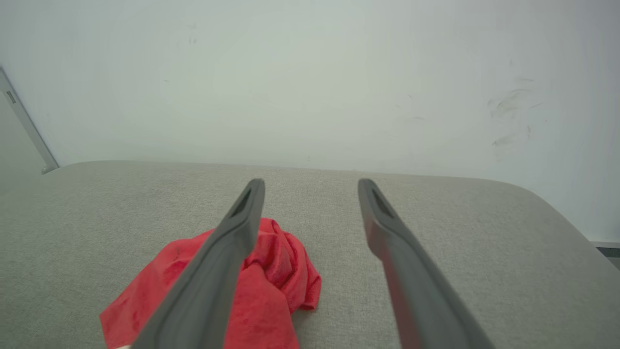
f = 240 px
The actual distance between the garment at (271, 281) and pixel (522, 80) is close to 64.1 cm.
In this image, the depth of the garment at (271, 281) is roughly 19.6 cm.
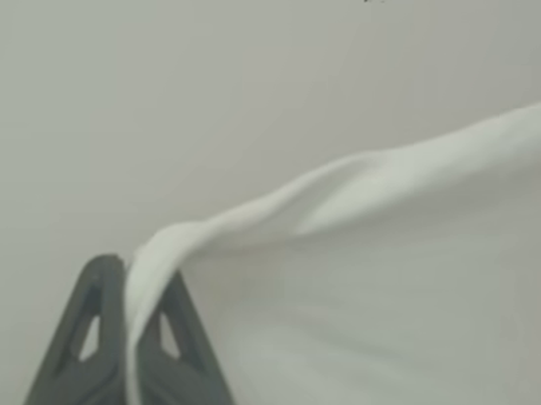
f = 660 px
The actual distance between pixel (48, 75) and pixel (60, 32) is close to 2.4 cm.
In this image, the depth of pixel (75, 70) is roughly 34.1 cm.
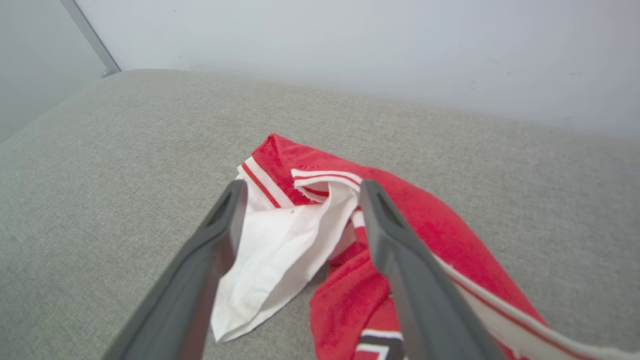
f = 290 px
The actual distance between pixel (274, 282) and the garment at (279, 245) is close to 2.1 cm.
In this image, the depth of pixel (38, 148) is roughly 34.8 cm.
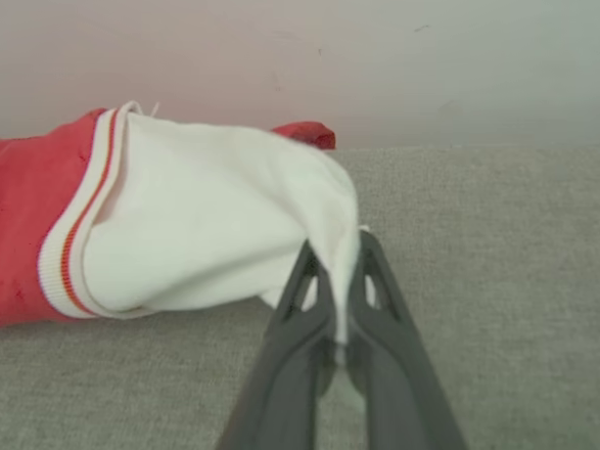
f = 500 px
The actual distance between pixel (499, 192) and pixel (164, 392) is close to 14.9 cm.
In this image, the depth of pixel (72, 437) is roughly 16.0 cm.
